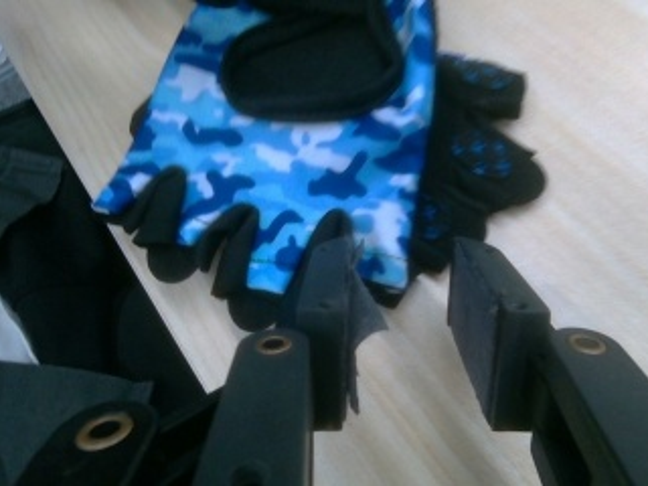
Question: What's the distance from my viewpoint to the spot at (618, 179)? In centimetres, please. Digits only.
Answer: 12.5

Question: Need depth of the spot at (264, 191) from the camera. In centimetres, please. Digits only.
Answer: 11.9

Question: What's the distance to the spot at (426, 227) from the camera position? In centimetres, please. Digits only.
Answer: 12.6

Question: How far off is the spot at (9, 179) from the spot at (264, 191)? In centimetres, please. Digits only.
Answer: 25.5

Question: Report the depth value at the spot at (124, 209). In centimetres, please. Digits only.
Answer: 12.7

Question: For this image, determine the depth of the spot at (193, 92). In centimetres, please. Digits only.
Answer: 13.4

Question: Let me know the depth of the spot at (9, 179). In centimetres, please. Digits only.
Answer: 29.5

